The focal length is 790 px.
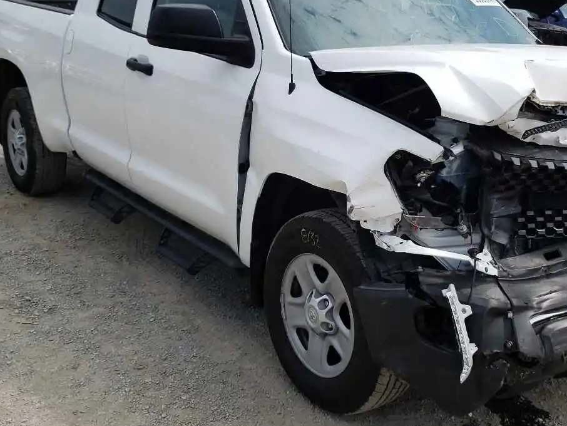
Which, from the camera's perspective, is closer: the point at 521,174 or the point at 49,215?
the point at 521,174

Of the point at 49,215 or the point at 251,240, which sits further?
the point at 49,215

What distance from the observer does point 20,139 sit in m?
6.32

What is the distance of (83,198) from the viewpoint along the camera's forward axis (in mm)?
6401

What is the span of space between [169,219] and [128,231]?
1.23 meters

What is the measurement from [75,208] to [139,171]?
6.02 feet

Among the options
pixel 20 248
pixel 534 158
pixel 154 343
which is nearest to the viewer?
pixel 534 158

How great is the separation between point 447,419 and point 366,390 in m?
0.48

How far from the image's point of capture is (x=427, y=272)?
2746mm

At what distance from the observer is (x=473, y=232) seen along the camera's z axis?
2.84m

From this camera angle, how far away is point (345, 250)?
9.75 feet

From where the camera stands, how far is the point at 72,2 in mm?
6852

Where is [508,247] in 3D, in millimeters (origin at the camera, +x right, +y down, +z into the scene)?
(819, 127, 2847)

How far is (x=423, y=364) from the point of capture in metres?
2.76

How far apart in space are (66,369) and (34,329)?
0.52m

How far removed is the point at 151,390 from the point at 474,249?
1618 millimetres

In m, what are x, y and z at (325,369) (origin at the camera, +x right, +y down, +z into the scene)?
(0.18, 0.65, 3.29)

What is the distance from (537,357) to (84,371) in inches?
82.5

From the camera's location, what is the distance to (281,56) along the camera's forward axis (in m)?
3.41

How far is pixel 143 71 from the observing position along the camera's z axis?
4250mm

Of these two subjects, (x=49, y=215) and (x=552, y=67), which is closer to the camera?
(x=552, y=67)

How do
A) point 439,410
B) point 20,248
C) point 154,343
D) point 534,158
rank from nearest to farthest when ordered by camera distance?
1. point 534,158
2. point 439,410
3. point 154,343
4. point 20,248

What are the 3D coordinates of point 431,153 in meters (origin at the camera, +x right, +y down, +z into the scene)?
(0.52, -0.21, 2.74)
